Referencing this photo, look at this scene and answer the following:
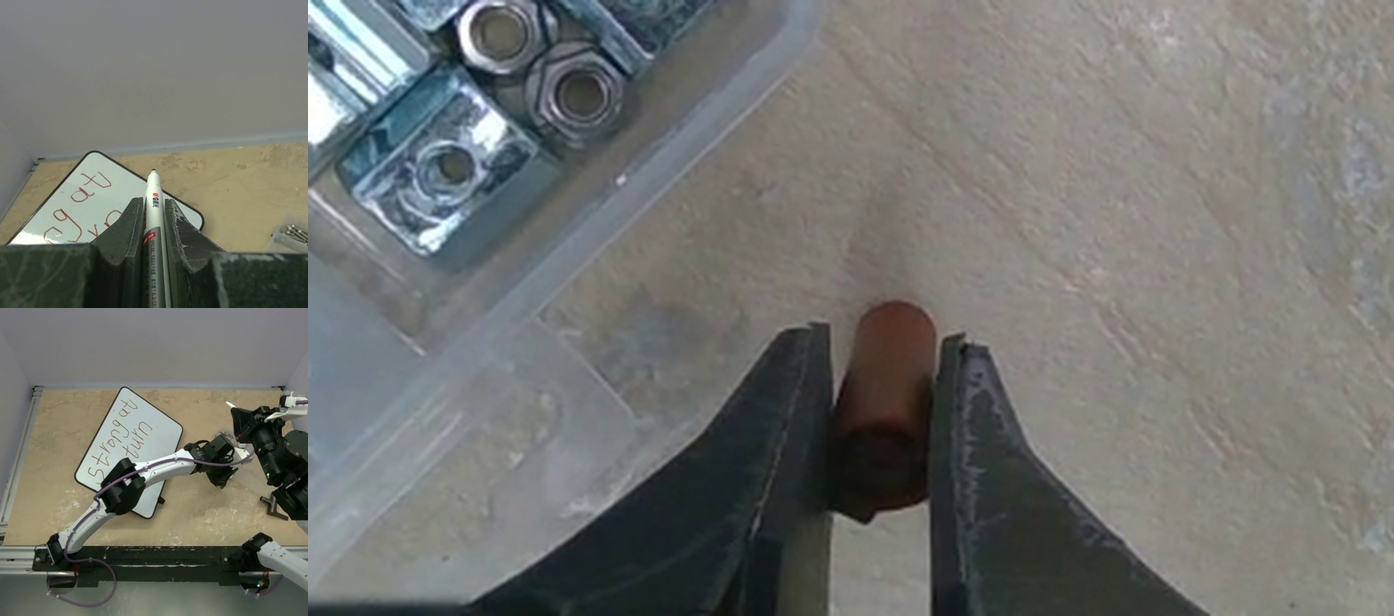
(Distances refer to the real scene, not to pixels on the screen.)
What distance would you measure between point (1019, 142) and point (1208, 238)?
0.102ft

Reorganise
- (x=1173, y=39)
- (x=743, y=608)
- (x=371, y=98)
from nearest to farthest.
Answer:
(x=743, y=608)
(x=371, y=98)
(x=1173, y=39)

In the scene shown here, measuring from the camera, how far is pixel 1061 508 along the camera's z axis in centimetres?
9.6

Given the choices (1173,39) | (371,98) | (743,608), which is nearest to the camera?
(743,608)

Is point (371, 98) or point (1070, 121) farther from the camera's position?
point (1070, 121)

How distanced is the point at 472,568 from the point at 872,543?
0.05 metres

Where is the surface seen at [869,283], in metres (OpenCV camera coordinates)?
(0.003, -0.004, 0.170)

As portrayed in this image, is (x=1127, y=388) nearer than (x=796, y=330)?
No

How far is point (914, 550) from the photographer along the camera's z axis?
18.0 centimetres

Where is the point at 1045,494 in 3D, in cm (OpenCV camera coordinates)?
(1.5, 1.4, 9.8)

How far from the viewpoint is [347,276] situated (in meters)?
0.16

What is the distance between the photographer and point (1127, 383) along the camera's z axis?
0.18m

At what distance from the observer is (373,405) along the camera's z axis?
0.14m

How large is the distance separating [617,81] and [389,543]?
0.07 meters

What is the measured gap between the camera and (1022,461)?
0.10 meters

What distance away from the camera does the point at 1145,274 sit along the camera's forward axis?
0.17m

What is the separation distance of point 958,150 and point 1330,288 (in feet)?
0.20

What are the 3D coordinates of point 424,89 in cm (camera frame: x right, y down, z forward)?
(-5.0, -2.6, 15.0)

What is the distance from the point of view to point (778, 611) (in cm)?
9.1

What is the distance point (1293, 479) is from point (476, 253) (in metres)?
0.12

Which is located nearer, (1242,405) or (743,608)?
(743,608)

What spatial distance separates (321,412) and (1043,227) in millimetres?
90

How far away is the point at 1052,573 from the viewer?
83 millimetres
